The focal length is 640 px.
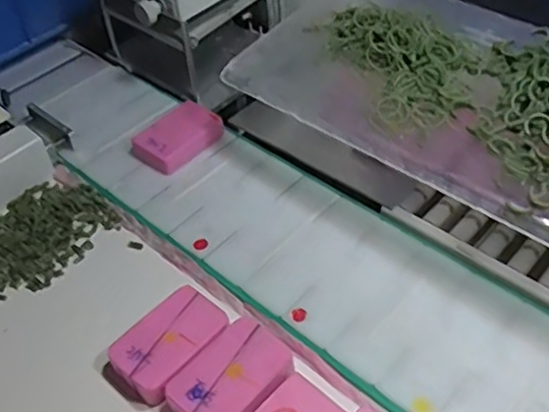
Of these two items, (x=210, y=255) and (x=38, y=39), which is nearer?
(x=210, y=255)

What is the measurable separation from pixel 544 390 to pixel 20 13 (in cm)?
59.3

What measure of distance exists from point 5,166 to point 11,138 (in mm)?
25

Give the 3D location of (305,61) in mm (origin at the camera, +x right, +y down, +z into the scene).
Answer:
(23, -106, 468)

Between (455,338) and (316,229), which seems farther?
(316,229)

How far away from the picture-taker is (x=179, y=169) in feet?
1.733

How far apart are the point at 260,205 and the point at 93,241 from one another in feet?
0.432

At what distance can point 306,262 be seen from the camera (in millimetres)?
453

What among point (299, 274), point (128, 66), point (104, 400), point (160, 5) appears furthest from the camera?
point (128, 66)

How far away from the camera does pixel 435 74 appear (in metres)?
0.422

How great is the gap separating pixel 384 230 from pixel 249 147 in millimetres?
143

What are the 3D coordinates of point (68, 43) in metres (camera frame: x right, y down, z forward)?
(-0.229, -0.180, 0.712)

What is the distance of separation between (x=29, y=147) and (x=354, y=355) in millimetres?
306

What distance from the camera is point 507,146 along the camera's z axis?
1.238 feet

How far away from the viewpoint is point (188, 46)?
0.559 m

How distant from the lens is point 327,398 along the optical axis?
37.0cm

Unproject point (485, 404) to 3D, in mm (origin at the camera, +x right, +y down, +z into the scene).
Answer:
(124, 116, 371)

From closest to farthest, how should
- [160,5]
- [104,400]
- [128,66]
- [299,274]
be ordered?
[104,400] → [299,274] → [160,5] → [128,66]

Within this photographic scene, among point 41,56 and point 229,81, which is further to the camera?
point 41,56

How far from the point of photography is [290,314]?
1.390 ft

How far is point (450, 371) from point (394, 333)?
0.041 m

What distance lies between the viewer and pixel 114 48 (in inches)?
25.89

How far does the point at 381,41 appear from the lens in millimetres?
443
